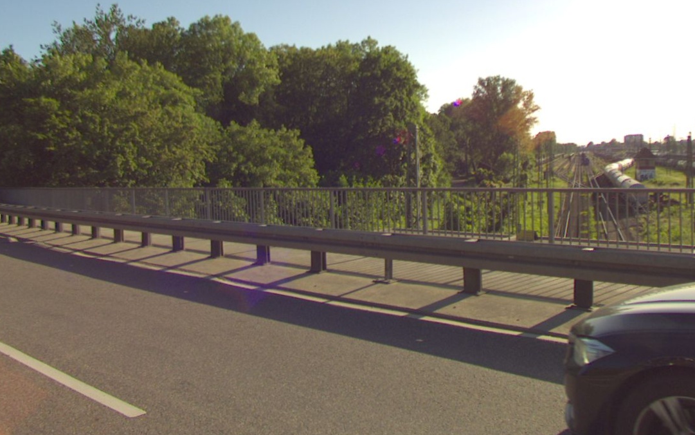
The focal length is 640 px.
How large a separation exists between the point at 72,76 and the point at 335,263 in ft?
122

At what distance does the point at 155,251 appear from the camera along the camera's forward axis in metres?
12.0

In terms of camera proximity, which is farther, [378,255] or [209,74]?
[209,74]

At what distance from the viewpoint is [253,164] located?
46791 mm

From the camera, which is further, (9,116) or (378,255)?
(9,116)

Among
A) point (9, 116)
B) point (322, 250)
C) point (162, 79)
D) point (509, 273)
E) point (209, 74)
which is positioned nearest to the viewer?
point (509, 273)

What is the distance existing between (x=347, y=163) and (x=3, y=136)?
3308 cm

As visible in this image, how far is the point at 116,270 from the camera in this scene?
10.5 metres

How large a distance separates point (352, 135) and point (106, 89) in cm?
2926

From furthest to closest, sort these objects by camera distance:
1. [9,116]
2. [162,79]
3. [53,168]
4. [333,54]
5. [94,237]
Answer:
[333,54] → [162,79] → [9,116] → [53,168] → [94,237]

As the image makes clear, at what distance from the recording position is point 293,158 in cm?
4997

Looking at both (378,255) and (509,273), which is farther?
(378,255)

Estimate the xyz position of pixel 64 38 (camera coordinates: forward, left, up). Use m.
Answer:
(58.31, 26.60, 16.31)

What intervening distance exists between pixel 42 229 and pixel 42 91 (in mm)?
25778

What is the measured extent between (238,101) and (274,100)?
6.33 metres

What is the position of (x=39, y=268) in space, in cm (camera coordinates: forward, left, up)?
(1059, 514, -83)

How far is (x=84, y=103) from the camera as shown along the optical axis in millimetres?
39884

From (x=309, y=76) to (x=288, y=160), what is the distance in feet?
76.1

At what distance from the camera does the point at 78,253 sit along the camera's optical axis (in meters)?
12.6

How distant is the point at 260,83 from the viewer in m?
58.3

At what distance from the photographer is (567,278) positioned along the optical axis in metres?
7.88

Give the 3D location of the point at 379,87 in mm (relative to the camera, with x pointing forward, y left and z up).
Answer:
(63980, -3167, 12693)

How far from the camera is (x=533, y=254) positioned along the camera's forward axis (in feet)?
22.5
